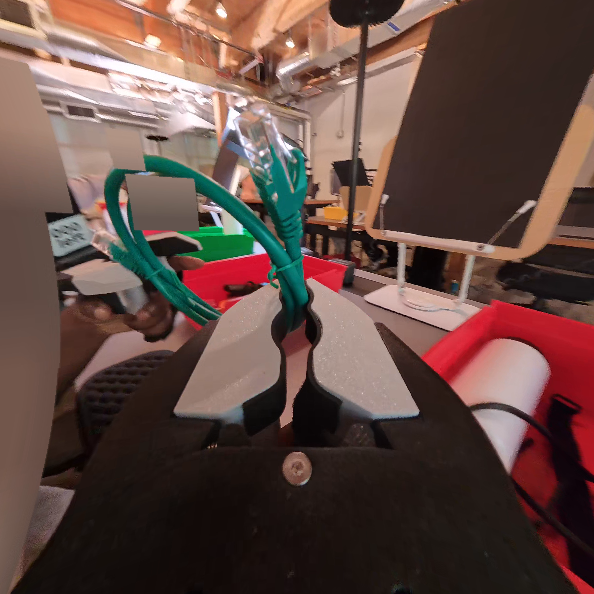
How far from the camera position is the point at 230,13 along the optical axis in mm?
3791

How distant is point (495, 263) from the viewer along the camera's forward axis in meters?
3.569

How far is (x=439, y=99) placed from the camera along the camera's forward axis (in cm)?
50.0

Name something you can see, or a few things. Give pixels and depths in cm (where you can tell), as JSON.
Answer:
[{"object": "white stand", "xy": [425, 307], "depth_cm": 55.7}, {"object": "table", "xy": [401, 319], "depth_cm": 52.4}, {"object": "green network cable", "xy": [289, 289]}, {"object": "white roll", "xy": [501, 392], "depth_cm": 23.9}, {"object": "green twist tie", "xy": [282, 268]}]

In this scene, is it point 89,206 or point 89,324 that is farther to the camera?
point 89,206

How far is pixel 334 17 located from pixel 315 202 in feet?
4.639

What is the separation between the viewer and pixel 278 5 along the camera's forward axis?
337.5 cm

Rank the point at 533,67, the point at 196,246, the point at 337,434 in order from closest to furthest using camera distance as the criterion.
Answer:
the point at 337,434
the point at 196,246
the point at 533,67

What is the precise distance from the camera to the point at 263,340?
86 mm

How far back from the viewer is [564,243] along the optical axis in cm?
119.7

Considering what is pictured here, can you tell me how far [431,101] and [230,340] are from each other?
2.182 feet

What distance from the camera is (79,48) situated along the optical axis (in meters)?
3.206

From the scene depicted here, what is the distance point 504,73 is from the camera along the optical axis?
1.398ft

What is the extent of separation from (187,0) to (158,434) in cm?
476.9

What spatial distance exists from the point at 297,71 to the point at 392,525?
5.234 metres

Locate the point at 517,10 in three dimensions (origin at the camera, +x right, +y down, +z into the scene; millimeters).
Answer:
(370, -482, 419)

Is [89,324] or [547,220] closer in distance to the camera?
[89,324]

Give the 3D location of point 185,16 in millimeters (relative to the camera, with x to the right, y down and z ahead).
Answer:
(-1691, -4241, 3769)
